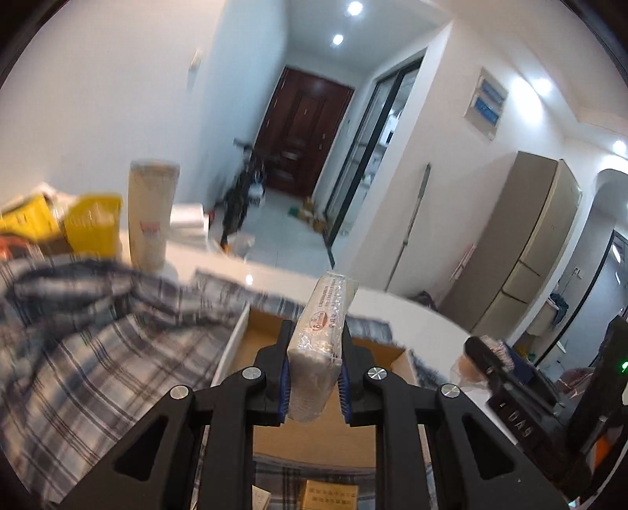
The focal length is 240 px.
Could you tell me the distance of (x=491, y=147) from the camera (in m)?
1.231

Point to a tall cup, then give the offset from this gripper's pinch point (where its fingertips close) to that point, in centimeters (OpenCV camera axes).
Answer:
(153, 219), offset (-23.1, -10.0, 15.8)

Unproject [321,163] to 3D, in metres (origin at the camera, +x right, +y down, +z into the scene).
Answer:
(0.132, -1.668, 3.752)

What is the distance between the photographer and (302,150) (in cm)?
361.9

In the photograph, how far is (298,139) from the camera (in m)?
3.518

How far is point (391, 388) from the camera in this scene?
6.7cm

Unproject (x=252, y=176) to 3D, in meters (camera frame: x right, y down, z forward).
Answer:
(-0.594, -0.851, 2.177)

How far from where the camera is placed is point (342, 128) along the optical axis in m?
3.327

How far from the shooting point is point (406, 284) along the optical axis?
1.716 meters

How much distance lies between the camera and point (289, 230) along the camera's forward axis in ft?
9.011

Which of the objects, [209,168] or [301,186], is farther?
[301,186]

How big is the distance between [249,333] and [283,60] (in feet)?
12.485

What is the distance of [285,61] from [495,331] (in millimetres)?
4304

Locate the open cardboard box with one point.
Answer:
(252, 351)

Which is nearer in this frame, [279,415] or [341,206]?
[279,415]

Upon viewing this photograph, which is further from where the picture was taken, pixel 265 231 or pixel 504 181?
pixel 265 231

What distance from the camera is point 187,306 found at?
0.281 metres

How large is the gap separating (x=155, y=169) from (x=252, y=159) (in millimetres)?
2074

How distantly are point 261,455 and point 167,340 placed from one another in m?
0.176

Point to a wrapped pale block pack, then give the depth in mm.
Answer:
(322,337), 96 mm

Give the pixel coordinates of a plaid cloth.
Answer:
(98, 337)
